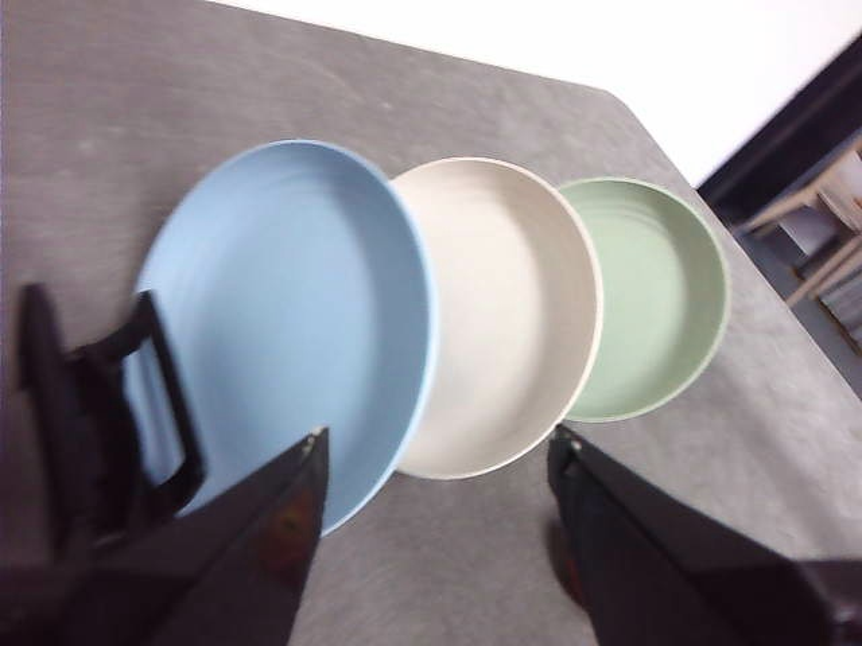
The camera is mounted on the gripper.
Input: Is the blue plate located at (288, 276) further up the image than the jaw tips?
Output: yes
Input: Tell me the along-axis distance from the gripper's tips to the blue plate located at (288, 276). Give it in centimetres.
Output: 20
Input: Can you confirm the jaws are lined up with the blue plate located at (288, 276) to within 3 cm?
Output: no
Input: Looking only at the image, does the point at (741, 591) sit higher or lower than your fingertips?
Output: lower
